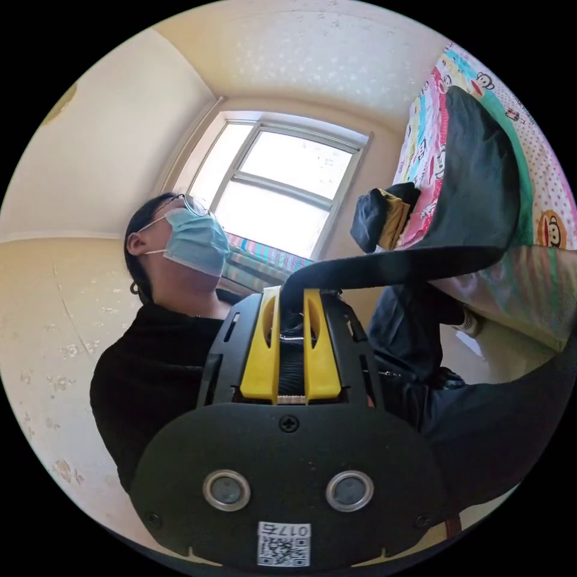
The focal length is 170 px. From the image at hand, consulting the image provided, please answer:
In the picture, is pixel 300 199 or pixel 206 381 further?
pixel 300 199

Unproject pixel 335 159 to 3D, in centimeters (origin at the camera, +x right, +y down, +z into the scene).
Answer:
(50.0, -142.4, 141.3)

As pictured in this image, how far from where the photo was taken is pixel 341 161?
1.408 m

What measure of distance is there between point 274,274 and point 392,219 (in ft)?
3.165

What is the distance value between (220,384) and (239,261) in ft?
4.607

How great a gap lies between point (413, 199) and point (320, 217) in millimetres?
1088

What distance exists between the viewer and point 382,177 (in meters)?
1.185

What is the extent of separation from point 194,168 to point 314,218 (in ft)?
5.470

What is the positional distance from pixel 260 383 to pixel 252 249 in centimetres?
144.8

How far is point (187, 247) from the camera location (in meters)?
0.242

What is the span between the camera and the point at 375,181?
1214 millimetres

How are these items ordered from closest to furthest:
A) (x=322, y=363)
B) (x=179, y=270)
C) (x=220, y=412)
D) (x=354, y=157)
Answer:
(x=220, y=412) → (x=322, y=363) → (x=179, y=270) → (x=354, y=157)

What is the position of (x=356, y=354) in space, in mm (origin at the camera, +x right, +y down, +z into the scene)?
(32, 28, 71)

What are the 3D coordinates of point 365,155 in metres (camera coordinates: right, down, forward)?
(0.740, -1.319, 1.189)

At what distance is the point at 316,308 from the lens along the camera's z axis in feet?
0.319

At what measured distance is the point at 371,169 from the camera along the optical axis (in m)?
1.203

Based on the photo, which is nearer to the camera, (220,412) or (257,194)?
(220,412)

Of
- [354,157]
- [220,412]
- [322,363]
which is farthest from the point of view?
[354,157]

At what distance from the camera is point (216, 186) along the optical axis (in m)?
1.628

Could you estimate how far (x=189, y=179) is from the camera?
1603mm

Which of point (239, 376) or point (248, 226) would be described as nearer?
point (239, 376)

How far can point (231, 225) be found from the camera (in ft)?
5.364

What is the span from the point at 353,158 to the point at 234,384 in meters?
2.070
